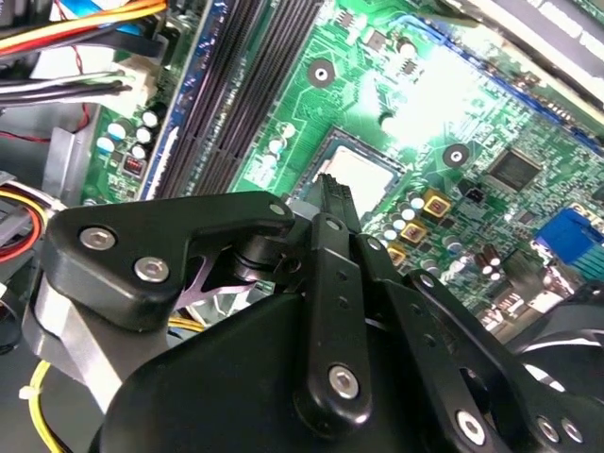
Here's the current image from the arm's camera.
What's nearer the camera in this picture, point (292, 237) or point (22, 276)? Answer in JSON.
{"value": "point (292, 237)"}
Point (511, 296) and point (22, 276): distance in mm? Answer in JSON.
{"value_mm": 293}
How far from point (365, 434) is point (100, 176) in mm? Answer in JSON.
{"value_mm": 183}
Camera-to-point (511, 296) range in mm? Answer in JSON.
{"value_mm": 217}
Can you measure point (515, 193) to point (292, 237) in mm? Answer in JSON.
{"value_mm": 134}
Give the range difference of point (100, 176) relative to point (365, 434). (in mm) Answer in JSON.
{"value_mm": 129}
